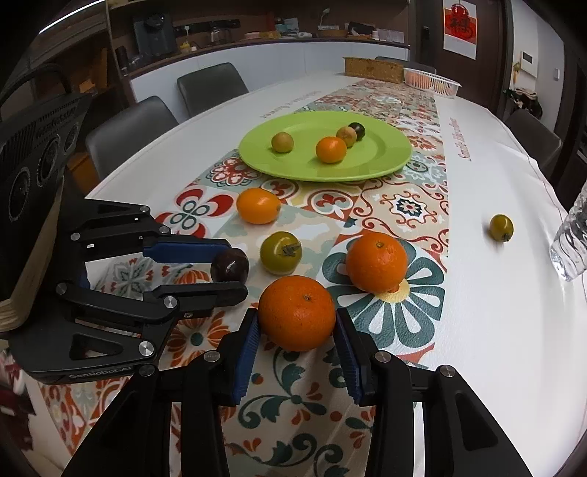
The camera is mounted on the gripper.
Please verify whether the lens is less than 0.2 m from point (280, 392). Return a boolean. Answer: True
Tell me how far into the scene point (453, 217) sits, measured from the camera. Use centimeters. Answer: 18 cm
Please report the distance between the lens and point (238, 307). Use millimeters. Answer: 145 mm
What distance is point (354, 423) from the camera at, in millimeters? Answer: 94 mm
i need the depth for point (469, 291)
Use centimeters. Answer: 13 cm
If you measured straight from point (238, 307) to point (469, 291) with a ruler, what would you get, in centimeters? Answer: 17 cm
